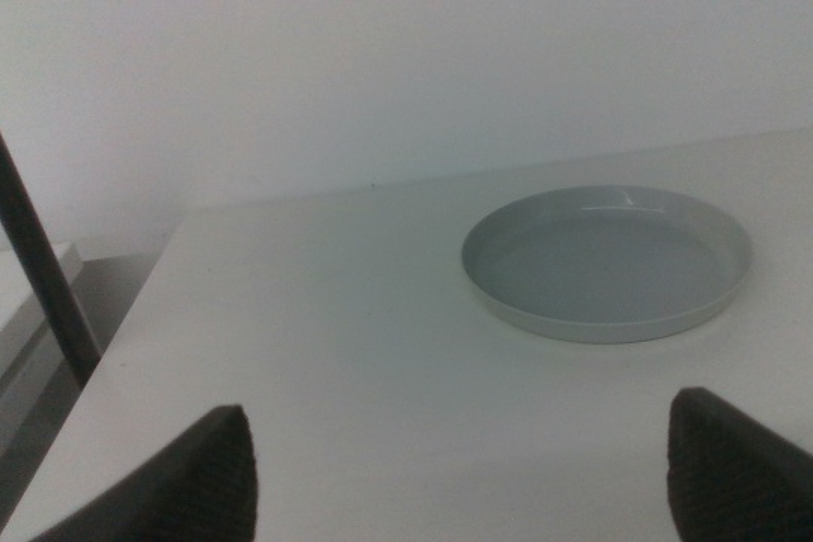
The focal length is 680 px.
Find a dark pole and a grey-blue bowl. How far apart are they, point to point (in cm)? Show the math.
Dark pole: pixel (26, 226), depth ≈ 39.1 cm
Grey-blue bowl: pixel (608, 259), depth ≈ 47.7 cm
Gap in the image plane ≈ 35.4 cm
Depth gap = 47.7 − 39.1 = 8.6 cm
Total distance = √(gap in the image plane² + depth gap²) = √(35.4² + 8.6²) = 36.4 cm
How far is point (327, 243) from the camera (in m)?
0.558
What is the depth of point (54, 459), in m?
0.369
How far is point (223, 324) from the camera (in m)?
0.467
